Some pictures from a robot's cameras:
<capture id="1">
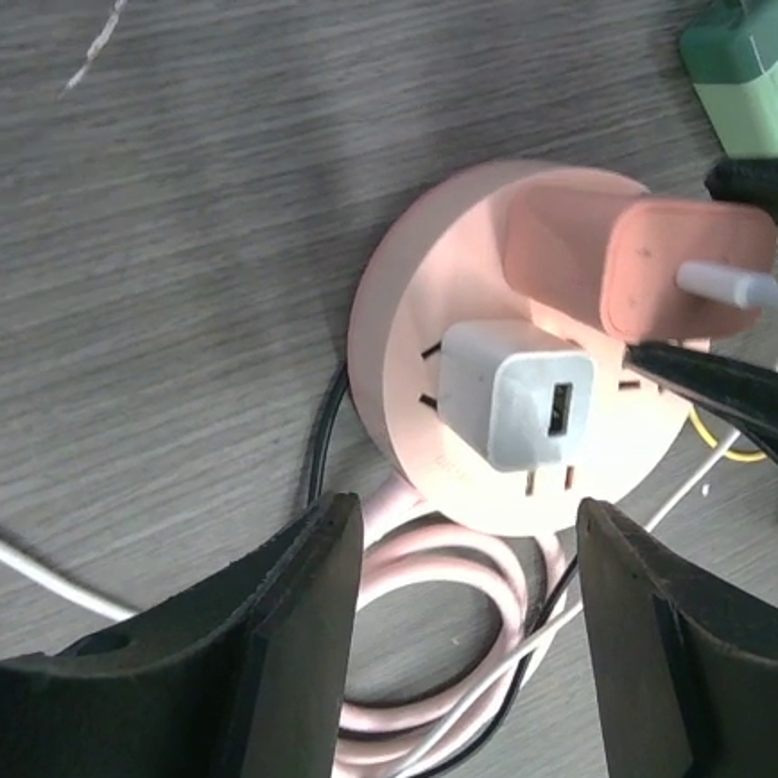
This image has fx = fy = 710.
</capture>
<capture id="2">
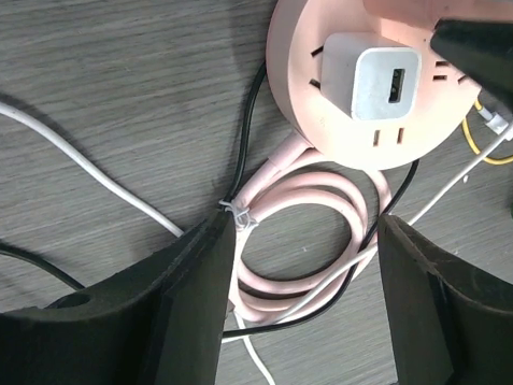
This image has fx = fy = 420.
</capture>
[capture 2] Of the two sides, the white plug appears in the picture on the right.
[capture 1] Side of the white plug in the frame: right.
